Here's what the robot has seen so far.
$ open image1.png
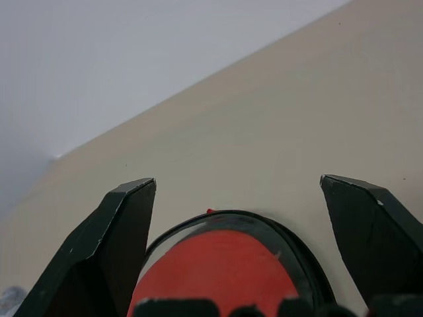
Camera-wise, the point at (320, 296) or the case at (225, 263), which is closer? The point at (320, 296).
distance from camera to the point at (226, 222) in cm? 21.9 cm.
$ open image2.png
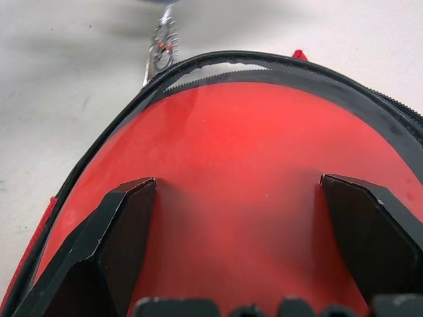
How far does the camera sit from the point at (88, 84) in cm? 16.4 cm.
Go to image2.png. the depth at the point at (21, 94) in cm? 16.3 cm.
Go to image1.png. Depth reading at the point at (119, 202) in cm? 7.1 cm.
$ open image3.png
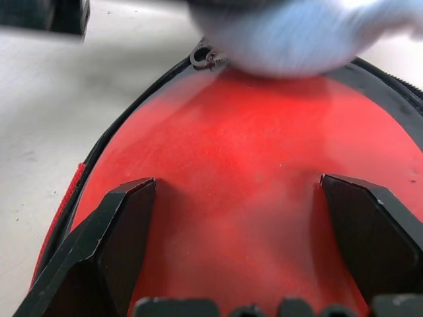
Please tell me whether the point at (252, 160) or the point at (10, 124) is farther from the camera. The point at (10, 124).
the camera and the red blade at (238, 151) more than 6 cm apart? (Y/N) Y.
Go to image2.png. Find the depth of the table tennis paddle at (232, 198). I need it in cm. 9.8 cm.
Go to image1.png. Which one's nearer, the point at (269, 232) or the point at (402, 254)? The point at (402, 254).
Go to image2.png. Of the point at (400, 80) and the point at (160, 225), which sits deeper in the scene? The point at (400, 80).
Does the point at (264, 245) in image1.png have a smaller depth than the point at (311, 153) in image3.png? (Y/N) N.
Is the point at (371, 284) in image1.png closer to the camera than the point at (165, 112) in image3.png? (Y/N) Y.
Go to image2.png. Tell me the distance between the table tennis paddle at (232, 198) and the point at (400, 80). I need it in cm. 12.9 cm.
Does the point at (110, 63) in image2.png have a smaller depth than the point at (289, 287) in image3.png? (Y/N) N.
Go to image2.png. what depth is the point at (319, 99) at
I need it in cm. 12.1 cm.
